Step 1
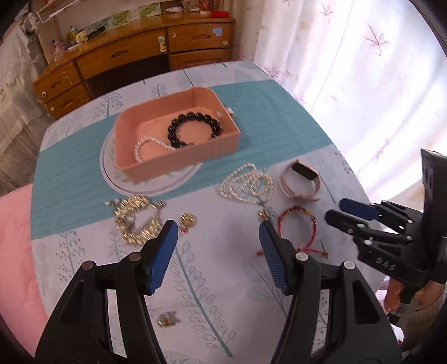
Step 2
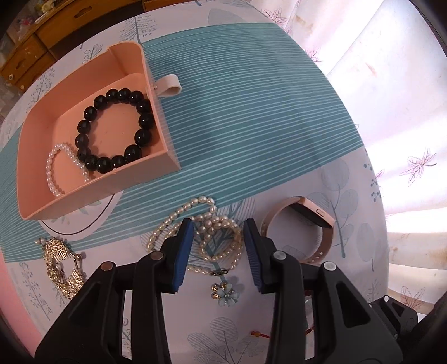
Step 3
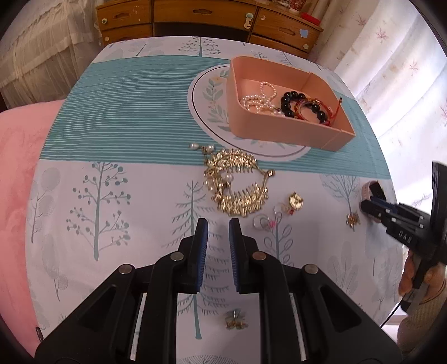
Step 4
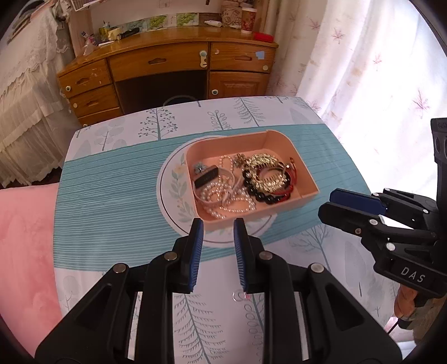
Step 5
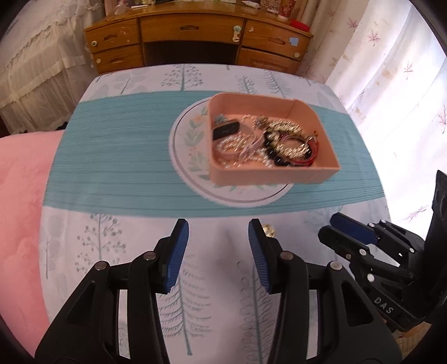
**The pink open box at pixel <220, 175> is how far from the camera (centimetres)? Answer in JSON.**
{"value_cm": 19.2}

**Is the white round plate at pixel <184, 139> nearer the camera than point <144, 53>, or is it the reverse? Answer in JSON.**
{"value": "white round plate at pixel <184, 139>"}

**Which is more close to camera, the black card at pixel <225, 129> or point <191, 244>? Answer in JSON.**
{"value": "point <191, 244>"}

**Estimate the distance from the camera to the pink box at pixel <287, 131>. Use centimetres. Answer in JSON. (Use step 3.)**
{"value_cm": 18.8}

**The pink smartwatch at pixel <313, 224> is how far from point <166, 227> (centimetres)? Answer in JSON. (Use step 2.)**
{"value_cm": 12.9}

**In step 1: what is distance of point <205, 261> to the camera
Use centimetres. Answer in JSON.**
{"value_cm": 19.7}

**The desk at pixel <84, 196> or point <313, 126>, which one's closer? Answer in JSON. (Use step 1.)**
{"value": "desk at pixel <84, 196>"}

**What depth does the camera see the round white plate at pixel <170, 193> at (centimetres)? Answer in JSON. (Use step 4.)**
{"value_cm": 26.1}

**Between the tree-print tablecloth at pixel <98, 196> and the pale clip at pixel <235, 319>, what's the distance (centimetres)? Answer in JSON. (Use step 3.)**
{"value_cm": 18.9}

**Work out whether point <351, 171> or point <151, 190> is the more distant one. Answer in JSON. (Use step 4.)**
{"value": "point <351, 171>"}

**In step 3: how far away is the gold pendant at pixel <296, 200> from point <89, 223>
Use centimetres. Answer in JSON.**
{"value_cm": 22.7}

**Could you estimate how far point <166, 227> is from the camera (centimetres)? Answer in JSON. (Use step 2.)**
{"value_cm": 12.9}

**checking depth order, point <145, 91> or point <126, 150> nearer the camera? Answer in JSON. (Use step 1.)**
{"value": "point <126, 150>"}

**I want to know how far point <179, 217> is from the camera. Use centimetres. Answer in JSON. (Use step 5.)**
{"value_cm": 19.5}

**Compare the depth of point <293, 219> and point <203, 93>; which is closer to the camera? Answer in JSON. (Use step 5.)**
{"value": "point <293, 219>"}

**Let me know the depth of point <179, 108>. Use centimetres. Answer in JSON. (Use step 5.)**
{"value_cm": 27.0}

